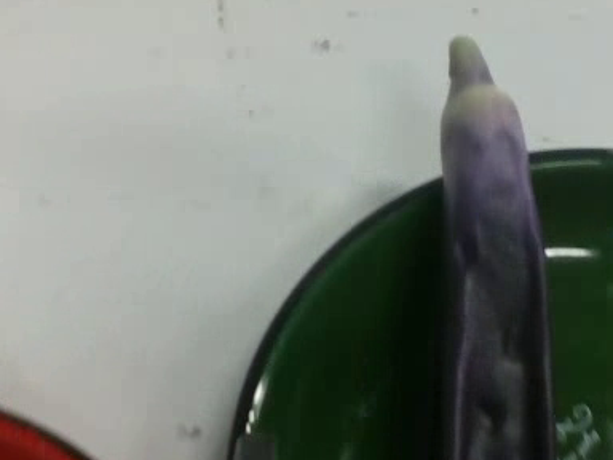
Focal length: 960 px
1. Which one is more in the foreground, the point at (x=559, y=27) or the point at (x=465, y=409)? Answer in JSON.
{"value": "point at (x=465, y=409)"}
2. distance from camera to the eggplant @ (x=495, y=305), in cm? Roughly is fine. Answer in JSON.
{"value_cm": 28}
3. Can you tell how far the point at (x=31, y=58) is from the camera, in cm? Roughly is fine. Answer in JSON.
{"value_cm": 40}
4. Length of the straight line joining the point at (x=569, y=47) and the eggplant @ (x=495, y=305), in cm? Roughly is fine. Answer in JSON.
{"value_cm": 14}
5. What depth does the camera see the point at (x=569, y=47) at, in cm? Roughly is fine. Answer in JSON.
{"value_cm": 38}
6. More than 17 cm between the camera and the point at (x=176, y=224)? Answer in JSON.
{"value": true}
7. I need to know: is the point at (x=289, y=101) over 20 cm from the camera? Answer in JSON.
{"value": true}
